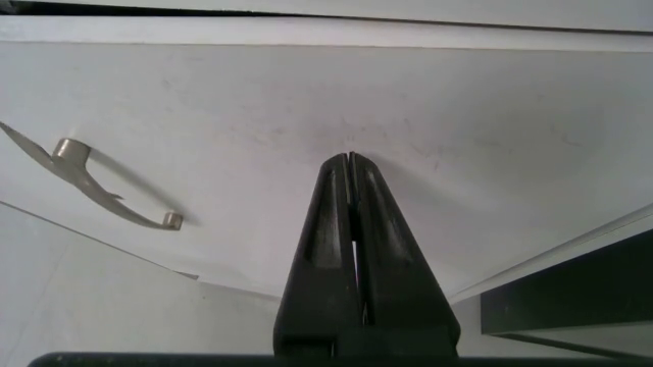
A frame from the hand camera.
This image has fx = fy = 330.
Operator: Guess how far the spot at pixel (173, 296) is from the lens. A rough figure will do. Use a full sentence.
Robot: In this image, the depth of the spot at pixel (173, 296) is roughly 999 millimeters.
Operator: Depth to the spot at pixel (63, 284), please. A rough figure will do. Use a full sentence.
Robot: Seen from the camera, the spot at pixel (63, 284) lies at a depth of 1063 millimeters.
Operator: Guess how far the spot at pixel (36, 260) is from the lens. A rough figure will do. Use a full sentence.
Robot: From where the picture was taken, the spot at pixel (36, 260) is about 1114 millimeters away.
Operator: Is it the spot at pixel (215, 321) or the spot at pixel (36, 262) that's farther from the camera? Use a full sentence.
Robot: Of the spot at pixel (215, 321) and the spot at pixel (36, 262), the more distant from the viewpoint is the spot at pixel (36, 262).
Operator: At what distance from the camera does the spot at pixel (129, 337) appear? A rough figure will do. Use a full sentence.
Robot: The spot at pixel (129, 337) is at a depth of 961 millimeters.
